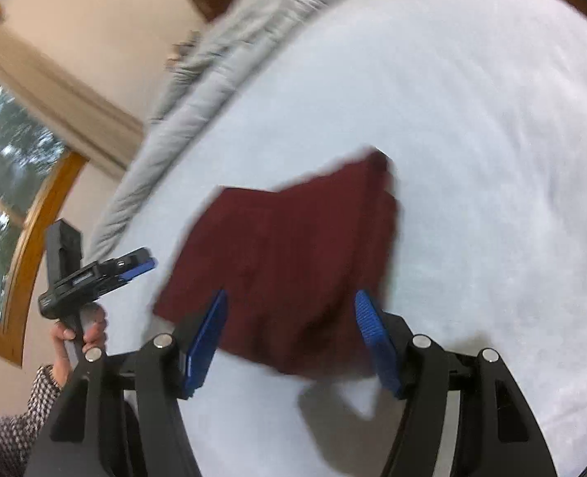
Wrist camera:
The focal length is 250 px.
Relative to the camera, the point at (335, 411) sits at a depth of 177 mm.
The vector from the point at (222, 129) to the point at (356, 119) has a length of 440 mm.
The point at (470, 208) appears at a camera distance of 183 mm.
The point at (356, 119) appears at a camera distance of 333 mm.
